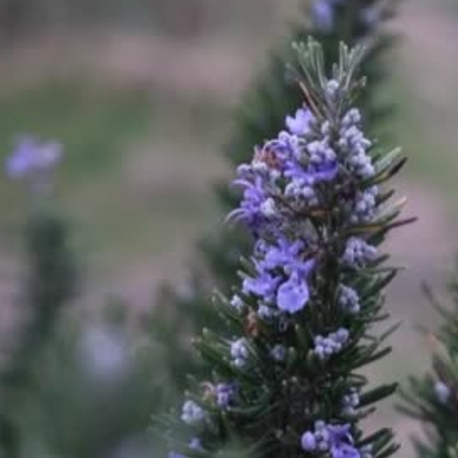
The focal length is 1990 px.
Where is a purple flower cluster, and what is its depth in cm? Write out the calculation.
Location: (293, 201)
Edge pixels: (271, 316), (348, 110)
Size in pixels = √((348 − 271)² + (316 − 110)²) = 220 px
True size ≈ 6.5 cm
Depth = focal length × true size ÷ size in pixels = 1990 × 6.5 ÷ 220 = 58.8 cm
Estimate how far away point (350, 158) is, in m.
0.581
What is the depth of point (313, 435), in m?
0.589
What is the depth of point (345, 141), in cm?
58.0
